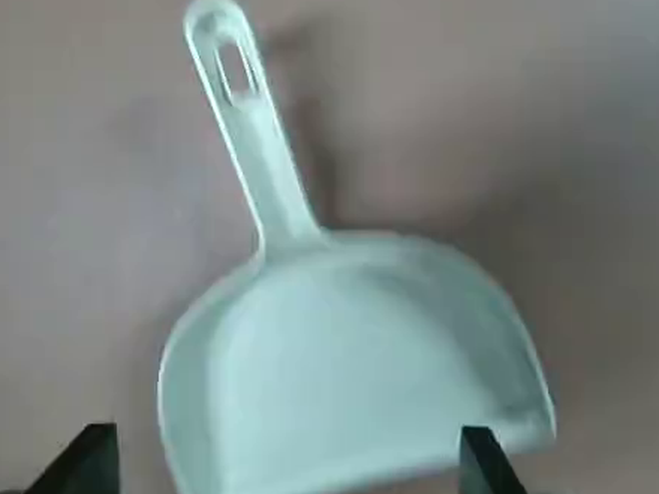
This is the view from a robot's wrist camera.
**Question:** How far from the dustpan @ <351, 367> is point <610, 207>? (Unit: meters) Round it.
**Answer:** 0.19 meters

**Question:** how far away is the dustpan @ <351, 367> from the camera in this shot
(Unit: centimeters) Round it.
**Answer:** 37 centimeters

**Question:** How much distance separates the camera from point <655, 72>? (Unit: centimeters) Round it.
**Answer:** 35 centimeters

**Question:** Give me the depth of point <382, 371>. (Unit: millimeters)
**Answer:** 373 millimeters

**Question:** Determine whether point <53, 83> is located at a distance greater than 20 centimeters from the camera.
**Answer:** yes

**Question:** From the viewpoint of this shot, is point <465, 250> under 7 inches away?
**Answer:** no

